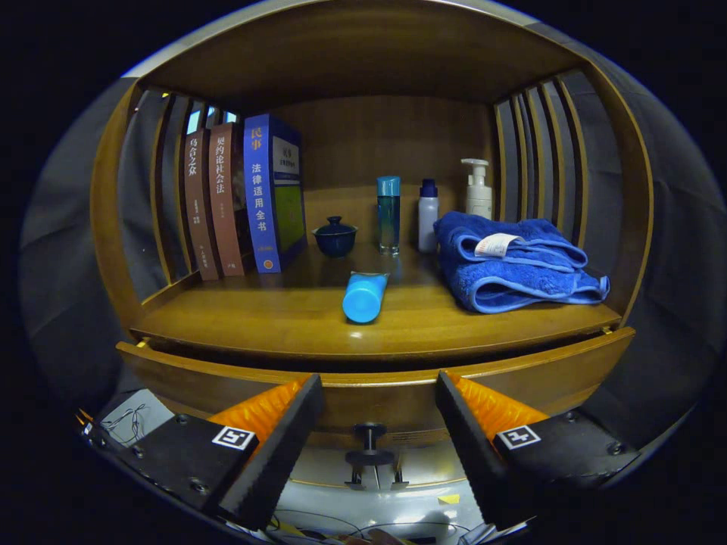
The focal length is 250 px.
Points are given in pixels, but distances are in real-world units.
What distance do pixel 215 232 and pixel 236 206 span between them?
0.185 ft

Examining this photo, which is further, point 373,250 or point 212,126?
point 373,250

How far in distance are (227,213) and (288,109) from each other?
1.079 ft

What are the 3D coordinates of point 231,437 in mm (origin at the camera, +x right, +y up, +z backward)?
(-49, -65, -58)

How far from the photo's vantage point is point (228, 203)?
1.022 feet

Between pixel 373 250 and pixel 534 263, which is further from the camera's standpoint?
pixel 373 250

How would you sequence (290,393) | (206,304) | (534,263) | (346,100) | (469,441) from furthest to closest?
(346,100)
(206,304)
(534,263)
(290,393)
(469,441)

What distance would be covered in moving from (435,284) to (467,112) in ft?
1.475

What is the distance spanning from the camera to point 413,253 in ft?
1.370

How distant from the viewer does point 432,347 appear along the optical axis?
0.533ft

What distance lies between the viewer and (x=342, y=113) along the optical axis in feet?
1.361

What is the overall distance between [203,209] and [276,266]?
15.5 centimetres

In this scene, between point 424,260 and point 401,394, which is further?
point 424,260

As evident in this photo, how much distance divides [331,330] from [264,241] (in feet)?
0.708

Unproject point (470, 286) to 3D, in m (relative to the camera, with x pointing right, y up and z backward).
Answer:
(0.089, -0.013, -0.193)

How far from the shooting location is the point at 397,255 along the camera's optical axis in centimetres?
40.7

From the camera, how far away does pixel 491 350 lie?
15.4 centimetres

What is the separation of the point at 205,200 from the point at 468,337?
38.4 centimetres

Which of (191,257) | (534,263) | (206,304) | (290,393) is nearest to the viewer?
(290,393)

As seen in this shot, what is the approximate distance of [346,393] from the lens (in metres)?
0.123

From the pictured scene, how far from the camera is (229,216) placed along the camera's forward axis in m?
0.320

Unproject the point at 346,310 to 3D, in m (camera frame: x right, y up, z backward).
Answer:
(-0.014, -0.036, -0.203)

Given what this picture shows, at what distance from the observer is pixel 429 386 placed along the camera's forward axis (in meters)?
0.121
